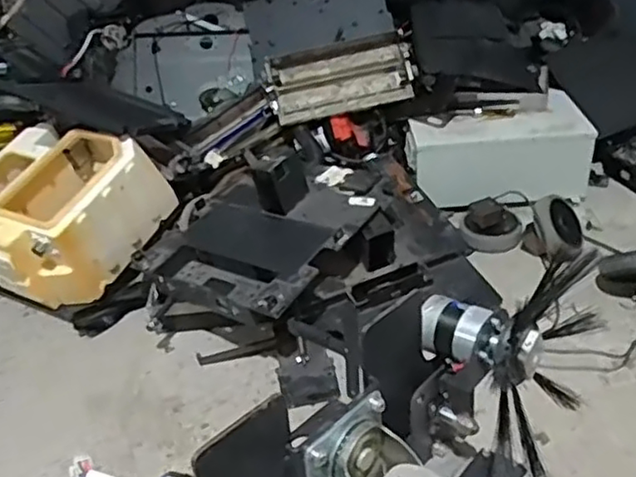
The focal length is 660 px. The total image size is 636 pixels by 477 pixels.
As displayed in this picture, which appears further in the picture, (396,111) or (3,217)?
(396,111)

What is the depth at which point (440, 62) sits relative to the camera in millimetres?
1805

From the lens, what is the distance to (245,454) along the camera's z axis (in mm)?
465

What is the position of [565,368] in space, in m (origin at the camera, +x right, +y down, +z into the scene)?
(0.462, 0.243, 1.237)

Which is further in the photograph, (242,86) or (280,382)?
(242,86)

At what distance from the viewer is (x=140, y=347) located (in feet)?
4.61

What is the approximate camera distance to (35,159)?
5.159 feet

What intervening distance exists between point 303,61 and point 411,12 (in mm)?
324

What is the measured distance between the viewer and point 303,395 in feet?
4.09

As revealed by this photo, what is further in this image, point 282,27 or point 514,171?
point 282,27

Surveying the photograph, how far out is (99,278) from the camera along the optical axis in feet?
4.92

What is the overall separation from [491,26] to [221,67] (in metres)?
0.76

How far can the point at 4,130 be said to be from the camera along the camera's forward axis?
1.71m

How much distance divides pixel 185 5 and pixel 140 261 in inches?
38.73

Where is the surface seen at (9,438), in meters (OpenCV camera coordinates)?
(-0.593, 0.384, 1.260)

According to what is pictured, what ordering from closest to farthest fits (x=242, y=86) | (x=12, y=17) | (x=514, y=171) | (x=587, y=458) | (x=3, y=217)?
(x=587, y=458) < (x=3, y=217) < (x=514, y=171) < (x=242, y=86) < (x=12, y=17)

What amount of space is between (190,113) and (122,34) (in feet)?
1.22

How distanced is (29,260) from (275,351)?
58.2 cm

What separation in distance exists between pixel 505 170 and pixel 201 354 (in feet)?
2.78

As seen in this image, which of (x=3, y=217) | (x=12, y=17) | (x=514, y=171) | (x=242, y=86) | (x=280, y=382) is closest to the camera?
(x=280, y=382)

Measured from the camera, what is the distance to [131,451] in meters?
1.20

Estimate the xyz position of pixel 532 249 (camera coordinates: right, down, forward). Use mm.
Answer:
(499, 26, 1541)

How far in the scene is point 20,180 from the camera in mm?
1552
